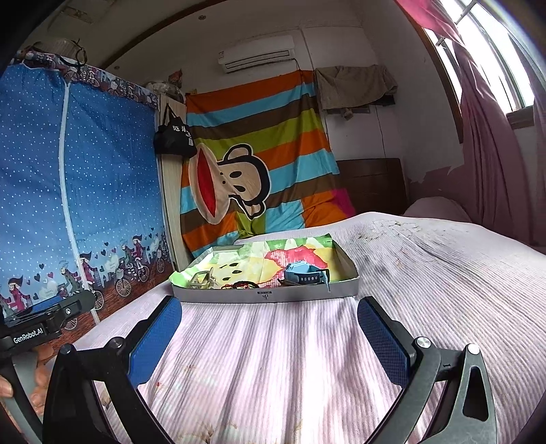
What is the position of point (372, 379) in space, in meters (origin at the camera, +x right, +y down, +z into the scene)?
(0.106, 0.146, 0.162)

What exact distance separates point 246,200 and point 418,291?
1.466m

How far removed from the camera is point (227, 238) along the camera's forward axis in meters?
1.462

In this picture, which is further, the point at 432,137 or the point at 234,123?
the point at 234,123

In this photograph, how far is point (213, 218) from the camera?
149.2 cm

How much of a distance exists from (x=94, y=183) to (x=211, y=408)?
1.053 metres

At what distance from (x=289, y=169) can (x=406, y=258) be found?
140.9 centimetres

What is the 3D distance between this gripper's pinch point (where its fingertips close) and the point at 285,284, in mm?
224

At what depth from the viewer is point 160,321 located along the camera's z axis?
0.084 metres

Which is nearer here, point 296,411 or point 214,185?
point 296,411

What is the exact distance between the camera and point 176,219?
1.494 meters

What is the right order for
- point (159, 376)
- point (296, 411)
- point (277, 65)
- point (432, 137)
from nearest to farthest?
point (296, 411) → point (159, 376) → point (432, 137) → point (277, 65)

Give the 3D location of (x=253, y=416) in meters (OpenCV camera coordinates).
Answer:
(-0.015, 0.164, 0.141)

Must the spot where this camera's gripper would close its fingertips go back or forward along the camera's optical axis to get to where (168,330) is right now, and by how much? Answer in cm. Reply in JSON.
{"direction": "back", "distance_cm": 3.8}

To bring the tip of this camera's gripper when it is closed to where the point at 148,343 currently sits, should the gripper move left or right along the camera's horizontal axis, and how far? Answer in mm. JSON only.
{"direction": "left", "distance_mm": 52}

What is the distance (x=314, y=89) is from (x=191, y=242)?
1.767 meters

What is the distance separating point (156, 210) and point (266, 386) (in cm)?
128.7

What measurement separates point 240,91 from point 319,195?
1.251 meters

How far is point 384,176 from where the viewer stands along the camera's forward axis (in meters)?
1.610

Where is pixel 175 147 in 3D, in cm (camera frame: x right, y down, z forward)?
(-66.1, -63.6, 127.4)

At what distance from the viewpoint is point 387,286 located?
12.01 inches

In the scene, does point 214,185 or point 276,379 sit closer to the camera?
point 276,379

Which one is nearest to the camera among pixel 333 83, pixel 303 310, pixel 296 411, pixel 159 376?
pixel 296 411

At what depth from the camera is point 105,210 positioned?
2.601 feet

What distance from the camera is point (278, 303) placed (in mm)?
346

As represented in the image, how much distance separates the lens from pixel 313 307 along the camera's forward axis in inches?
12.57

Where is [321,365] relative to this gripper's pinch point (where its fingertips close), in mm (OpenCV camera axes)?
(58, 106, 71)
